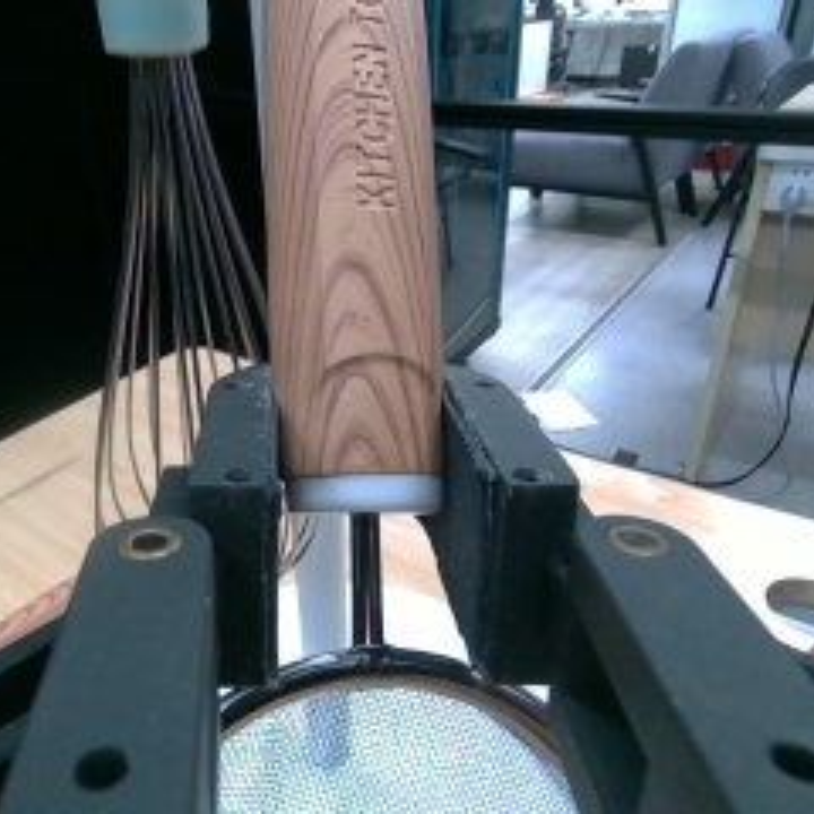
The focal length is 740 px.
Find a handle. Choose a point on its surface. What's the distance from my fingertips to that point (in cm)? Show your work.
Where the fingertips would meet: at (368, 449), depth ≈ 11.2 cm
Handle: at (351, 222), depth ≈ 9.5 cm
Forward = object depth - fingertip depth = 9.5 - 11.2 = -1.7 cm
Right of the fingertips ≈ -0.4 cm
Down from the fingertips ≈ -3.0 cm
Distance = √(forward² + right² + down²) = √((-1.7)² + (-0.4)² + (-3.0)²) = 3.5 cm
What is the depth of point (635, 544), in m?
0.07
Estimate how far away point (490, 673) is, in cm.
8.2
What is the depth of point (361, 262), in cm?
9.5
